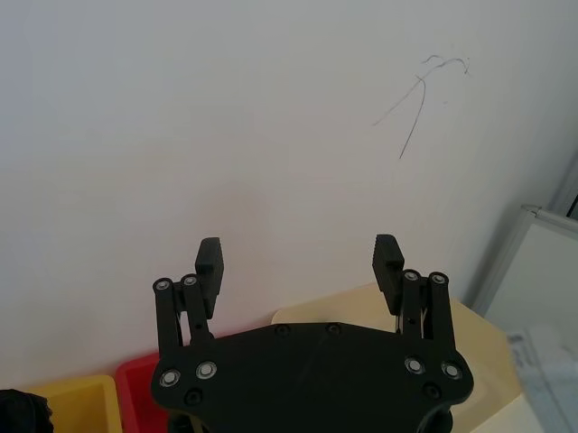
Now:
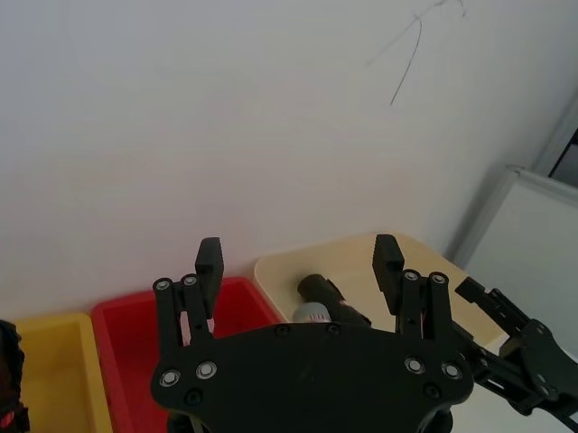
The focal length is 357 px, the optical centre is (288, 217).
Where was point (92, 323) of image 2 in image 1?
[115, 384]
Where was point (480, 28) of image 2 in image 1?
[483, 83]
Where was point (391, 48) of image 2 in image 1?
[397, 108]
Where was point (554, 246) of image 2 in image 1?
out of view
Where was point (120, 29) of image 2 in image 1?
[147, 117]
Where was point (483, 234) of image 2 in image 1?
[503, 275]
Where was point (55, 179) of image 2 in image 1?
[86, 251]
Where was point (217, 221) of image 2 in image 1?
[235, 279]
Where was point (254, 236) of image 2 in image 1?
[271, 291]
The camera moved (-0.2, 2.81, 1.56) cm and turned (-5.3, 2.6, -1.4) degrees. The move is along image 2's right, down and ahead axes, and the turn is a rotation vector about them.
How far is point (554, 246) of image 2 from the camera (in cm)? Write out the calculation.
Same point in image 1: out of view, so can't triangulate
Estimated depth ≈ 68.3 cm
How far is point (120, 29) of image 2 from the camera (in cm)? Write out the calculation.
Same point in image 1: (147, 117)
Lens distortion: small
Without the rotation = (147, 117) rotated by (5.3, -2.6, 1.4) degrees = (126, 74)
Shift in y = 74 − 29 = 45 px
Pixels from centre = 74 − 217 = -143 px
Depth = (focal length × move down − pixels from centre × move ahead) / shift = (357 × 2.81 − (-143) × 1.56) / 45 = (1003.17 − (-223.08)) / 45 = 1226.25 / 45 = 27.2 cm
